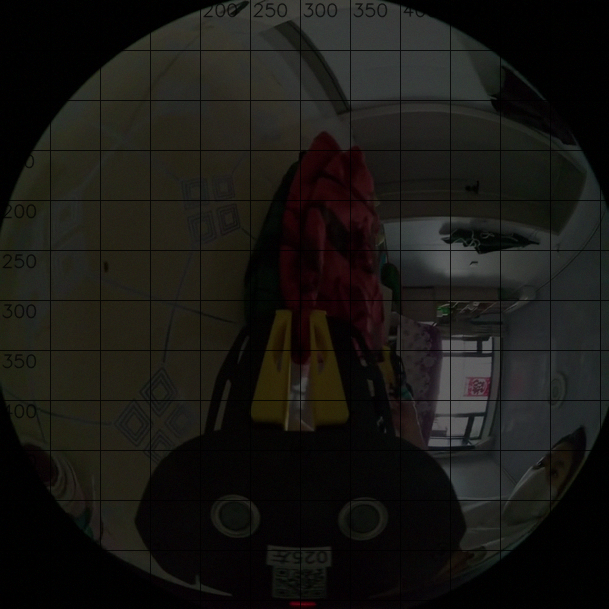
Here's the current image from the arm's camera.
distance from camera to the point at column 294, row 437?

It's about 4.9 centimeters away.

